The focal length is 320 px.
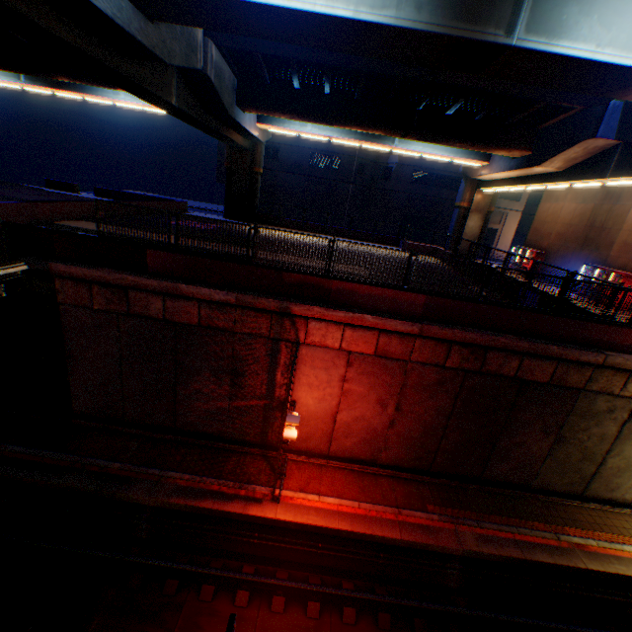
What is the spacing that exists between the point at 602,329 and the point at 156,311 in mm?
14686

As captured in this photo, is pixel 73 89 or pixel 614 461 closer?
pixel 614 461

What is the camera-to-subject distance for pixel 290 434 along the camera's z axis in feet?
31.1

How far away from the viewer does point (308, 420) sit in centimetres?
1186

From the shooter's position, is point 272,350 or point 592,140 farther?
point 592,140

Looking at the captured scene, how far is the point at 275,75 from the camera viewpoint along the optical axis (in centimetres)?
1766

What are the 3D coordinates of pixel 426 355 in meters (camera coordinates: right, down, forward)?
(3.72, 1.35, 10.68)

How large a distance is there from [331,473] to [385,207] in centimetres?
3549

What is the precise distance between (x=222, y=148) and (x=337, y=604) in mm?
42805

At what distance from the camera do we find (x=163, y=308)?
34.7 ft

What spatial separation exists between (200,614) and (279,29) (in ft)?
54.0

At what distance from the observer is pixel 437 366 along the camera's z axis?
426 inches

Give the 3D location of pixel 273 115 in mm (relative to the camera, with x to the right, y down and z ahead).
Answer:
(-2700, -12629, 19859)

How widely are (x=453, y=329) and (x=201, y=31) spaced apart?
51.6ft

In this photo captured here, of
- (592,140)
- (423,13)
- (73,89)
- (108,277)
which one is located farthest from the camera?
(73,89)

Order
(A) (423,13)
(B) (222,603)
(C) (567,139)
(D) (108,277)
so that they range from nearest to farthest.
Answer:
1. (A) (423,13)
2. (B) (222,603)
3. (D) (108,277)
4. (C) (567,139)

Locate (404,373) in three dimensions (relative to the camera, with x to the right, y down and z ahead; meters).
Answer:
(3.07, 2.01, 10.99)

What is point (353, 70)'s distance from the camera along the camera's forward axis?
49.4ft

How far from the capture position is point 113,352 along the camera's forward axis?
11.3 meters

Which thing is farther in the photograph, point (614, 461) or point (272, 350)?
point (614, 461)

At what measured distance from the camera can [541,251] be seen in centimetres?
2602

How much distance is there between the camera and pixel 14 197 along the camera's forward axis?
21875mm

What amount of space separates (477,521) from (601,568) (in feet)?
12.3
